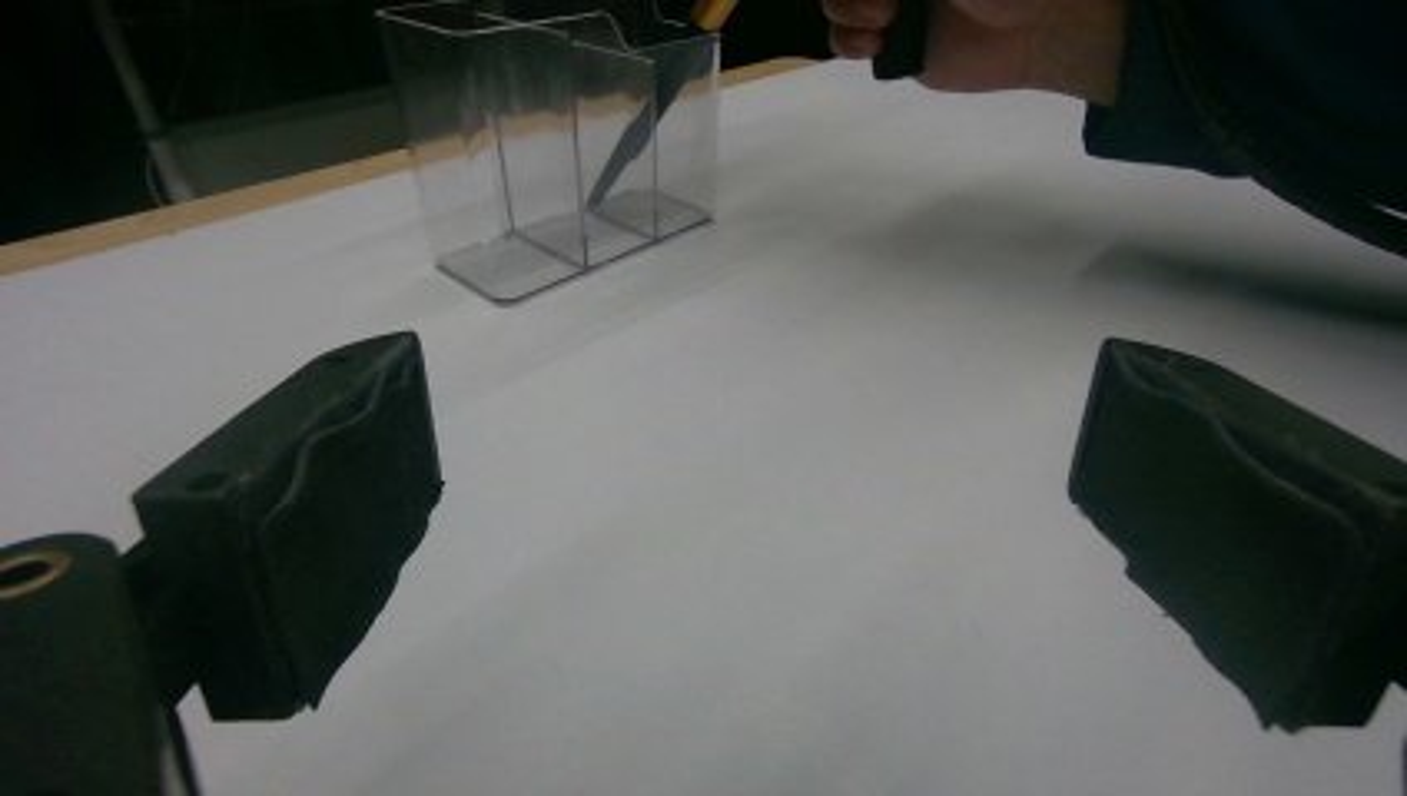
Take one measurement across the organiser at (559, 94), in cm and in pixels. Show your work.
Real size ≈ 13.4 cm
Edges: (409, 150), (715, 150)
Apparent size = 715 - 409 = 306 px
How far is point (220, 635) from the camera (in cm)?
6.4
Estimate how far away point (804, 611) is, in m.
0.175
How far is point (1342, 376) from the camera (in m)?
0.260
